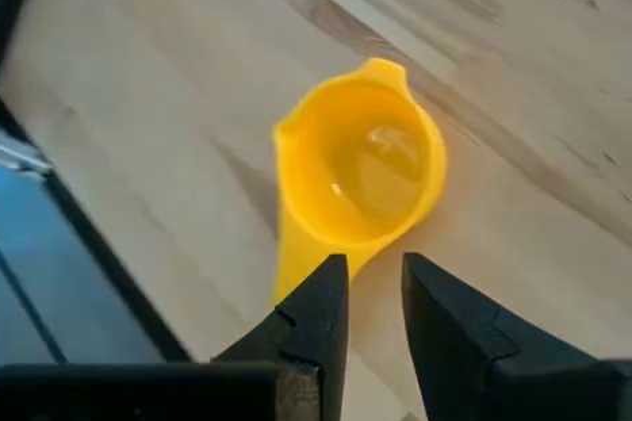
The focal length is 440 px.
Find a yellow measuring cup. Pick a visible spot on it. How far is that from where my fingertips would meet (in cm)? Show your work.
Where the fingertips would meet: at (379, 271), depth ≈ 10.9 cm
Yellow measuring cup: at (360, 149), depth ≈ 21.8 cm
Ahead = object depth − fingertip depth = 21.8 − 10.9 = 10.9 cm
Right of the fingertips ≈ 0.1 cm
Down from the fingertips ≈ -4.2 cm
Total distance = √(ahead² + right² + down²) = √(10.9² + 0.1² + (-4.2)²) = 11.7 cm
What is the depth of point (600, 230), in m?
0.176
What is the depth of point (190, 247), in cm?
28.4
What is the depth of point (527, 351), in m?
0.061
